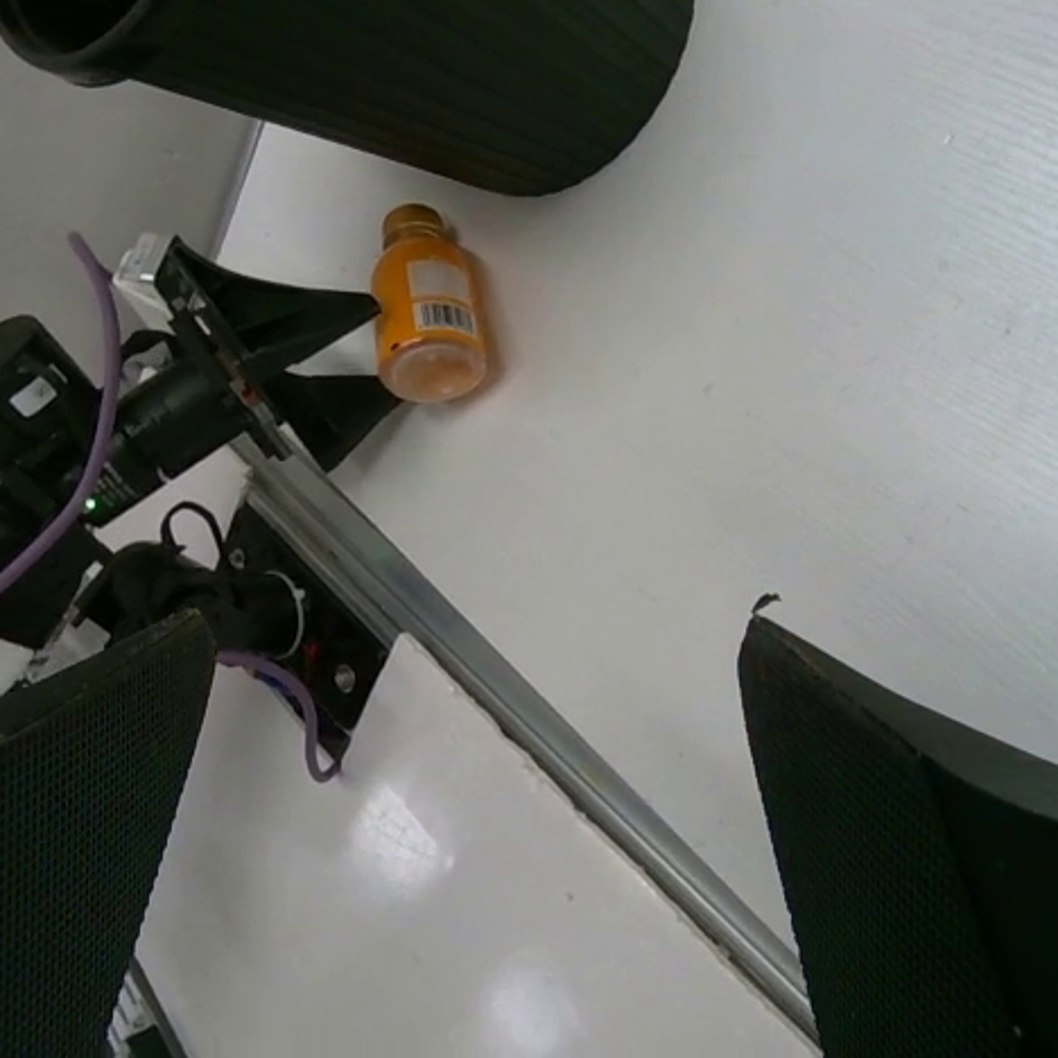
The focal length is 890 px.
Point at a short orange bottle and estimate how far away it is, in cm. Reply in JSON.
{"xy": [428, 328], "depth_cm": 49.1}
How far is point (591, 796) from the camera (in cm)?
50.4
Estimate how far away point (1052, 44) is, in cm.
35.9
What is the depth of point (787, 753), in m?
0.121
